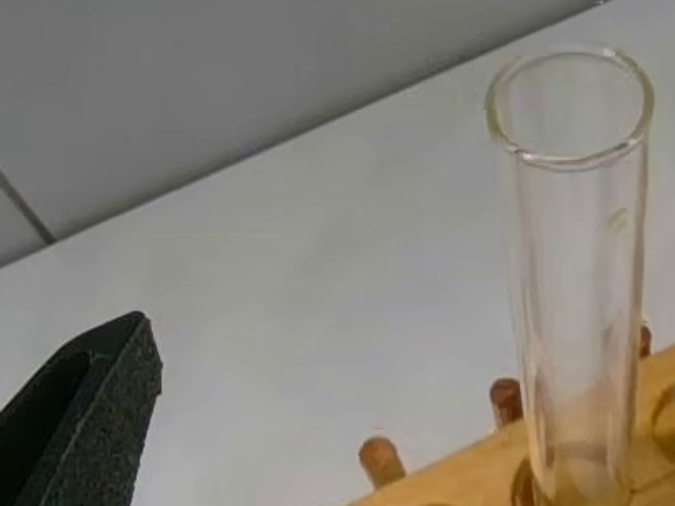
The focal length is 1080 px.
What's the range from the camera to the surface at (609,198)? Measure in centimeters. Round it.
12
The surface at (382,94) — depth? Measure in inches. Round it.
15
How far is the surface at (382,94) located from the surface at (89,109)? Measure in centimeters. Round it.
10
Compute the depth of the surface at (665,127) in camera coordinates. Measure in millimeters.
352
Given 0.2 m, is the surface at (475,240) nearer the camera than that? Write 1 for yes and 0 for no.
0
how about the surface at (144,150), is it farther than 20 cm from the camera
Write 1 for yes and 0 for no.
1
